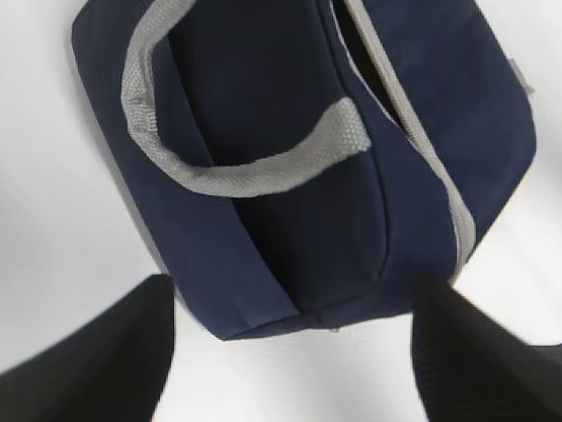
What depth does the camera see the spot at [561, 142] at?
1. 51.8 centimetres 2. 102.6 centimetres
1.

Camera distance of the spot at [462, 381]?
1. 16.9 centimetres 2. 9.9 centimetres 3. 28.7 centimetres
2.

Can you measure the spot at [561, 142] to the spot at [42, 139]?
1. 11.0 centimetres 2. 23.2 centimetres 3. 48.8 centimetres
3.

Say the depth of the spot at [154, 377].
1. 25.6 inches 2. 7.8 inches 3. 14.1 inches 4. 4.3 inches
4.

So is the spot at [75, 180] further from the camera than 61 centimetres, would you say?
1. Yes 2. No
2.

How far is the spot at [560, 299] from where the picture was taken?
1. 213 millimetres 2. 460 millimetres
2.

